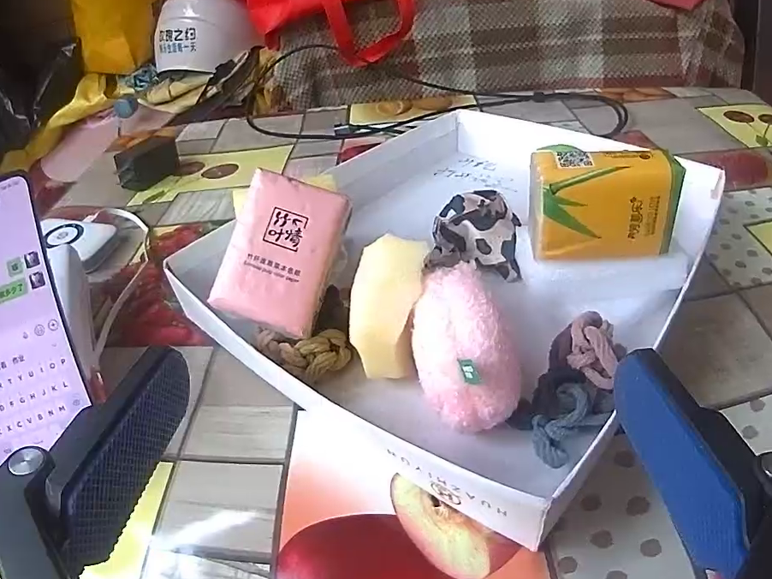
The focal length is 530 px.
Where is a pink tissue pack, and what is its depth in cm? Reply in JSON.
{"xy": [280, 255], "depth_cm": 23.9}
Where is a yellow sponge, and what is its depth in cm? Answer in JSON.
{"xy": [383, 307], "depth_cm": 21.7}
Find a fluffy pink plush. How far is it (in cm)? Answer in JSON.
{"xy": [465, 348], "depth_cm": 19.4}
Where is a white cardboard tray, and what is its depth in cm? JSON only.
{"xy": [467, 487], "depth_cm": 16.0}
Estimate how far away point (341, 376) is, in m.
0.250
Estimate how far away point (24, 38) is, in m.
0.836
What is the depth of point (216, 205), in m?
0.444
